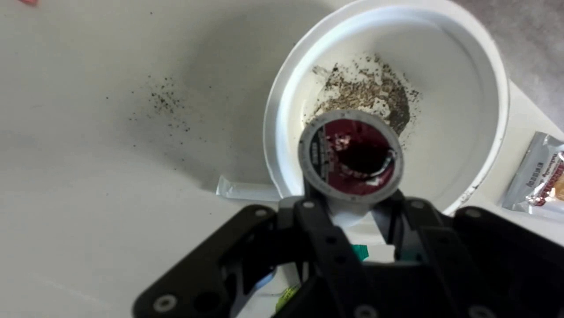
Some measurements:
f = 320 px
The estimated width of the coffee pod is 47 millimeters.
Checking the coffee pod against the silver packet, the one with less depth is the coffee pod.
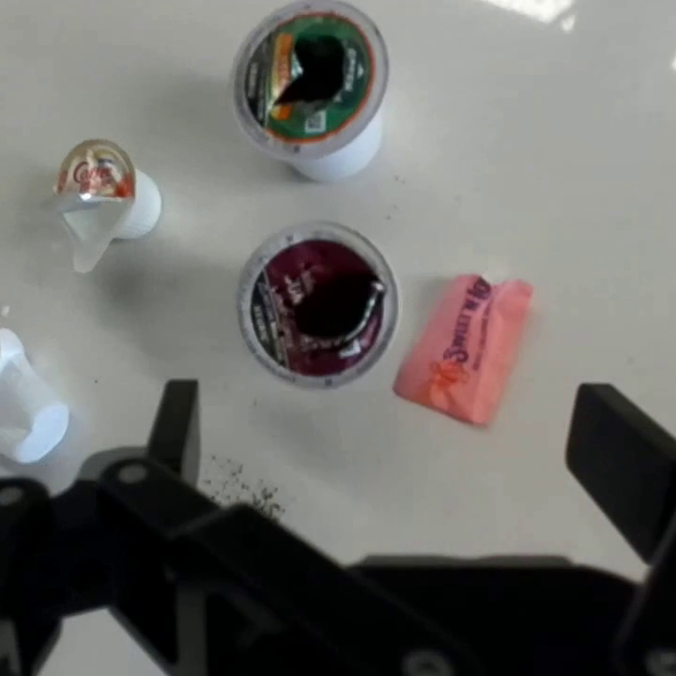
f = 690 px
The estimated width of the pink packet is 32 millimeters.
